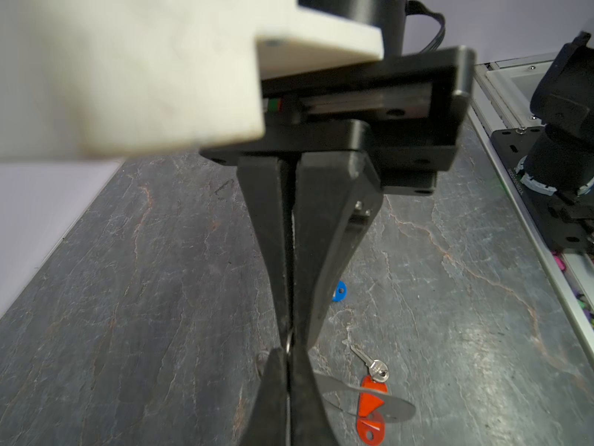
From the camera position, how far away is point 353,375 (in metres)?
0.243

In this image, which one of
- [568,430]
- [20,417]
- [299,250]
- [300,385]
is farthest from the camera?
[20,417]

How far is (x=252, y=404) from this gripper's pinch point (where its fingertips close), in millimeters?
189

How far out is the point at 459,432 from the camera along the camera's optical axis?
0.210 metres

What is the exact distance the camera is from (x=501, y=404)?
217 mm

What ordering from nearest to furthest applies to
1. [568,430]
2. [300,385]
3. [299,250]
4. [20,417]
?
[300,385]
[299,250]
[568,430]
[20,417]

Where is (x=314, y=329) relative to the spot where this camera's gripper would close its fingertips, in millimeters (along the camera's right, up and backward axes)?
(13, 8, -12)

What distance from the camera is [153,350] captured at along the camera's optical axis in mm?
288

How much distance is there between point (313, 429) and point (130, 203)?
52.3cm

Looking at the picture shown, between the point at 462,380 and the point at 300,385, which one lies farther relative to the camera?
the point at 462,380

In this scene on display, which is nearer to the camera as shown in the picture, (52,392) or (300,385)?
(300,385)

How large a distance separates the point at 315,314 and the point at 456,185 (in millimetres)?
341

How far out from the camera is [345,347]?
0.848ft

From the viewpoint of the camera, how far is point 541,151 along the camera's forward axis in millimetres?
301

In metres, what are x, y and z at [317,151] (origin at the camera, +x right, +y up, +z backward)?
(0.006, 0.022, -0.084)

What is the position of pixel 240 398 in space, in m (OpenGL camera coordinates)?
(-0.056, -0.161, -0.245)

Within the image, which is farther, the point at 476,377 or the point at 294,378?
the point at 476,377

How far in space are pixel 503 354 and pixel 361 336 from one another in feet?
0.400

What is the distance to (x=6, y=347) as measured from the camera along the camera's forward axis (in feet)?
1.059

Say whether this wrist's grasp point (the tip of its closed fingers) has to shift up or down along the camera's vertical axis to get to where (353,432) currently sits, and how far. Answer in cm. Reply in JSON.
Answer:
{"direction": "down", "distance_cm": 11.7}

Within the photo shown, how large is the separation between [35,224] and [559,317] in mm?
738

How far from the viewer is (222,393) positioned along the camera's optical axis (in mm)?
251

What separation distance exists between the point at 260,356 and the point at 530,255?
1.010ft

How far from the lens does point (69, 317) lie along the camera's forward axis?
1.094 feet

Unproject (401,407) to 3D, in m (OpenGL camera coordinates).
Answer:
(0.090, -0.149, -0.224)

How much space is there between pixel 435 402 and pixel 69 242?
0.576 metres

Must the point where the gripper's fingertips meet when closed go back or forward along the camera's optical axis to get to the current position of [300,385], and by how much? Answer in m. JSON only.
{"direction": "back", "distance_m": 0.021}
